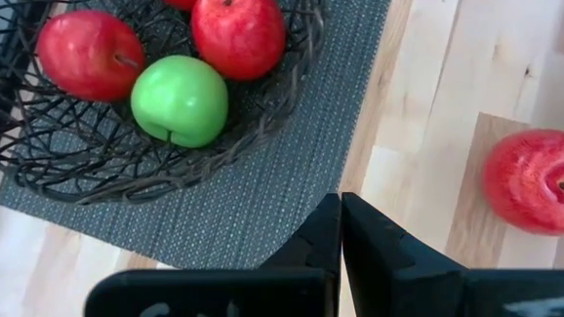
Q: With the green apple at pixel <180, 96> as the reference, is the basket at pixel <70, 155> to its left or right in the image?
A: left
Q: Direction check: does moving the basket at pixel <70, 155> to the red apple at pixel <547, 184> mean going left or right in the image?
A: right
Q: Can you confirm whether the green apple at pixel <180, 96> is wider than 5 inches? (Y/N)
A: N
Q: To be placed on the green apple at pixel <180, 96>, does the basket at pixel <70, 155> have to go down or up in the frame?
A: up
Q: in the photo, does the red apple at pixel <547, 184> have to go down or up to get to the green apple at pixel <180, 96>?
A: up
